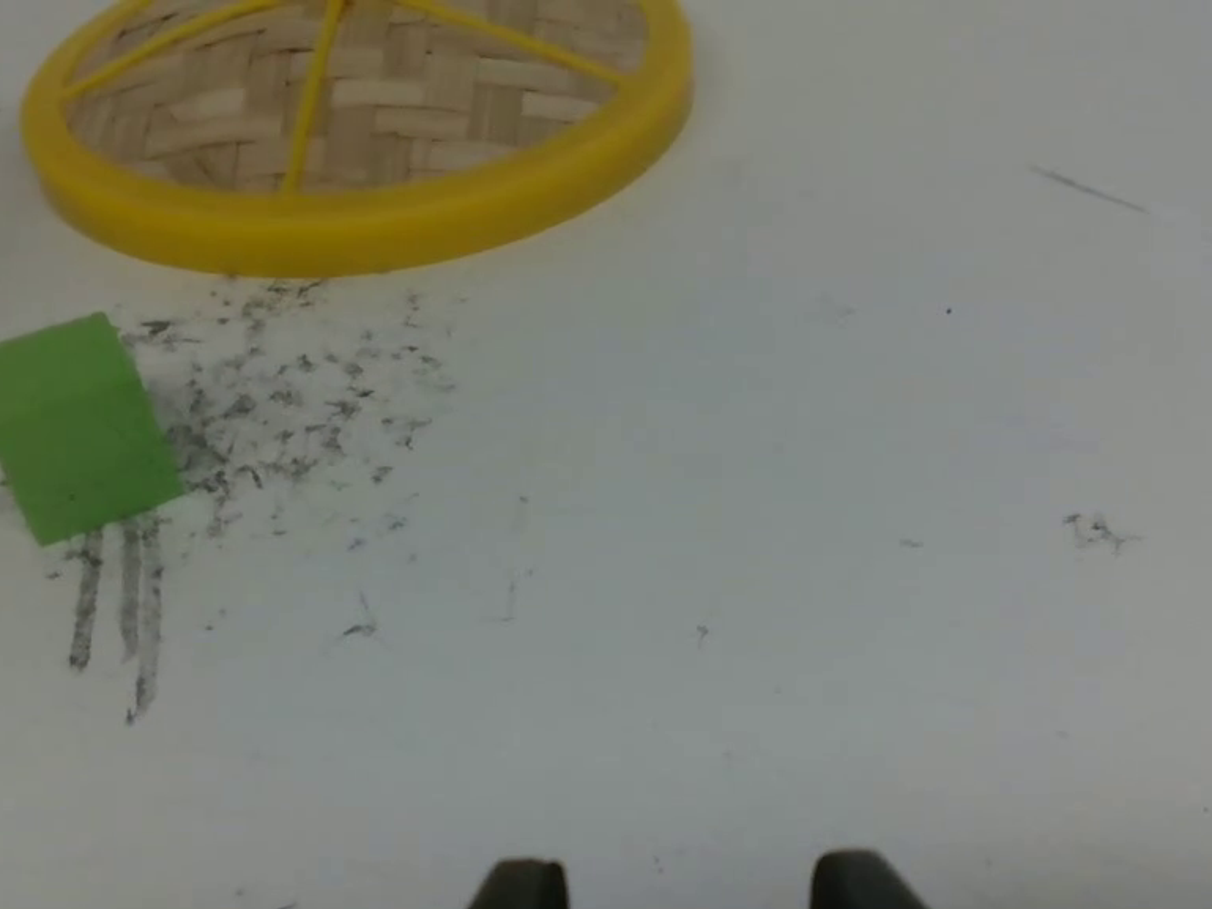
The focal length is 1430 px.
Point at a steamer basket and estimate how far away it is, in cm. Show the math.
Position in the image: (270, 136)
Endpoints: (26, 137), (673, 137)
Size in pixels = 673 - 26 = 647 px
Physical size ≈ 20.2 cm
Depth = focal length × physical size / size in pixels = 1430 × 20.2 / 647 = 44.6 cm
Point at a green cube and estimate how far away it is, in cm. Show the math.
Position in the image: (52, 383)
Endpoints: (34, 332), (109, 522)
Size in pixels = √((109 - 34)² + (522 - 332)²) = 204 px
Physical size ≈ 4.6 cm
Depth = focal length × physical size / size in pixels = 1430 × 4.6 / 204 = 32.2 cm
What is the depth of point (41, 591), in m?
0.321
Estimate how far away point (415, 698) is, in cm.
28.9
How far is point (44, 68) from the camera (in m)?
0.486
